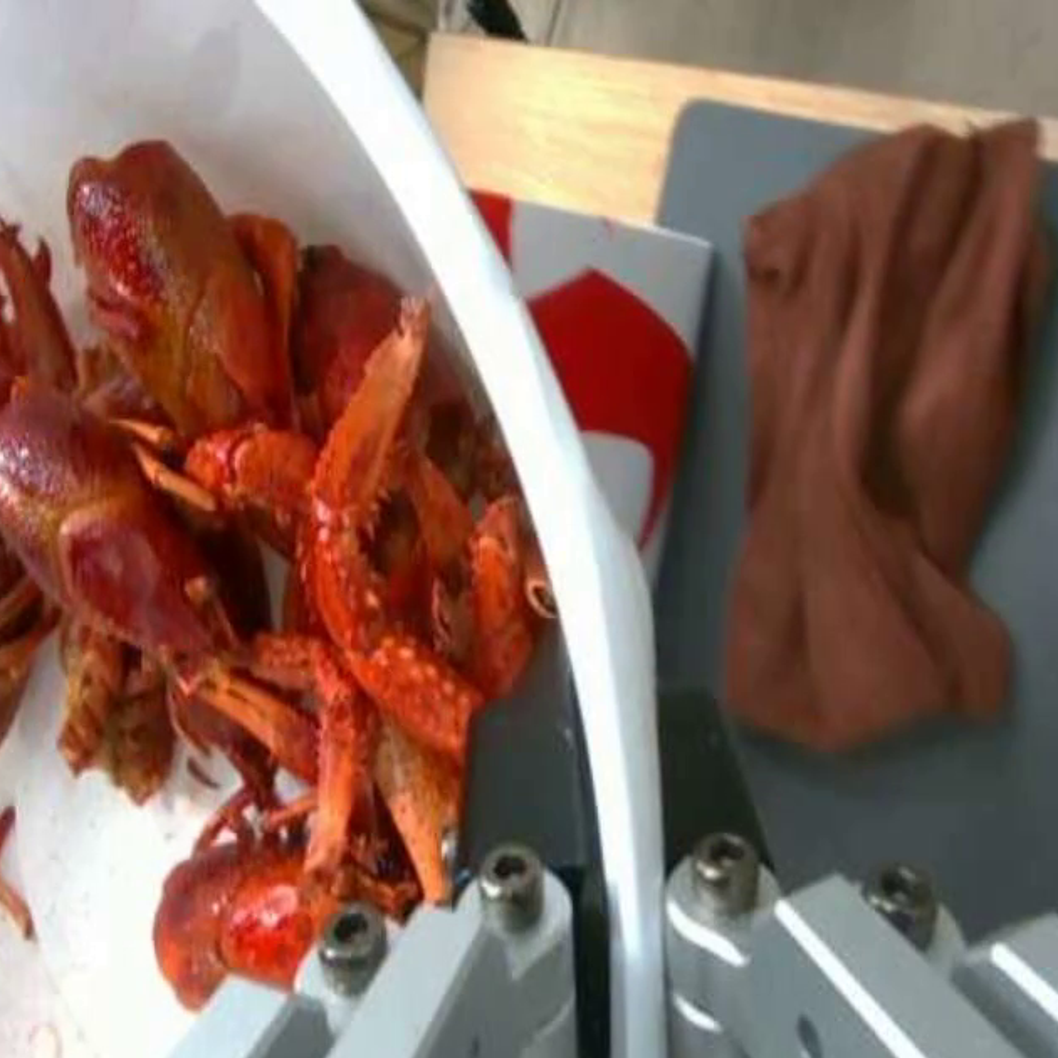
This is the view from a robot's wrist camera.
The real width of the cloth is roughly 4.3 in.
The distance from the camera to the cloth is 13.0 in.
